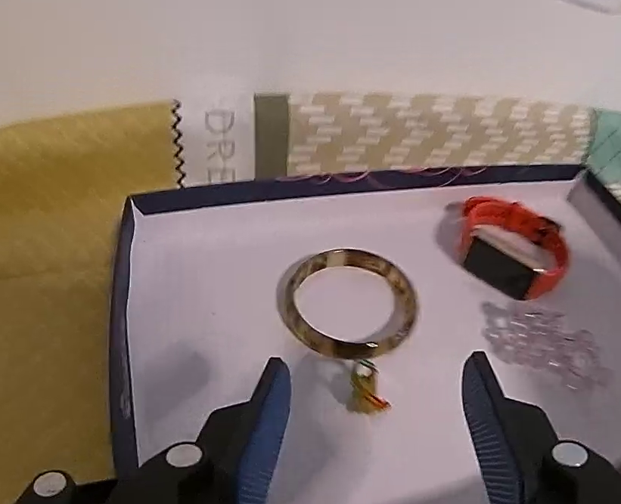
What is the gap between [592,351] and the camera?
20.4 cm

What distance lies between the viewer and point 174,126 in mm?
277

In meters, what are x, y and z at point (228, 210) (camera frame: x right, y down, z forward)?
(-0.044, -0.022, 0.241)

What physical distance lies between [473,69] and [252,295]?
241 mm

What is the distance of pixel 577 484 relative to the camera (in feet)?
0.202

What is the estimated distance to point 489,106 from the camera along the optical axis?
32.3 centimetres

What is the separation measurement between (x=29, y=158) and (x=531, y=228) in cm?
32.0

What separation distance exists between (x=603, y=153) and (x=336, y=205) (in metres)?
0.291

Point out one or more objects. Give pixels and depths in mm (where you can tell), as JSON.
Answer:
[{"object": "orange-strapped watch", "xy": [511, 253], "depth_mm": 220}, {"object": "brownish bangle", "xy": [349, 302]}, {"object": "shallow box tray", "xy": [122, 336], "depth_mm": 171}, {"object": "small charm", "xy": [367, 388], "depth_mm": 178}, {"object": "silvery chain", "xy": [551, 347]}]

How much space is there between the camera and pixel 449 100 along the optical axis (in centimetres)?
31.7

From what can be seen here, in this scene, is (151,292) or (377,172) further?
(377,172)

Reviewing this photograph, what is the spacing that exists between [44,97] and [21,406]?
196 millimetres

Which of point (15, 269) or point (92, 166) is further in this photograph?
point (92, 166)

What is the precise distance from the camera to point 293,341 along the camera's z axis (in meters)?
0.202

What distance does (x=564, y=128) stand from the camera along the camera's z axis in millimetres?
344

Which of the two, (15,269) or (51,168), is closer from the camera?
(15,269)

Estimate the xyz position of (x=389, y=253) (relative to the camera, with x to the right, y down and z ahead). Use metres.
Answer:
(0.042, 0.001, 0.243)

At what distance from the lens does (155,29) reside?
0.253 metres
